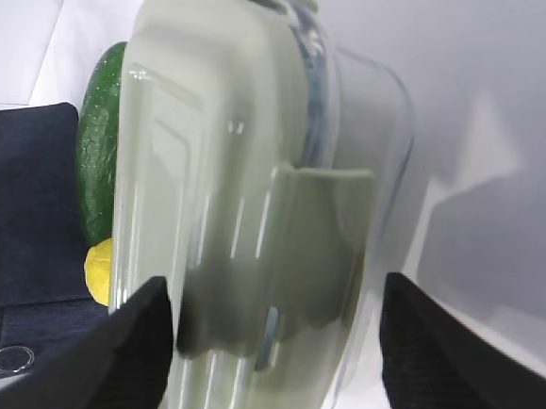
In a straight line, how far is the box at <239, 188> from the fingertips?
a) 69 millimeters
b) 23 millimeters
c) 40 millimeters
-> c) 40 millimeters
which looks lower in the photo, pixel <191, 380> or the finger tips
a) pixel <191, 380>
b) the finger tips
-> a) pixel <191, 380>
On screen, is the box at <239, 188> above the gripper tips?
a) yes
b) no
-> a) yes
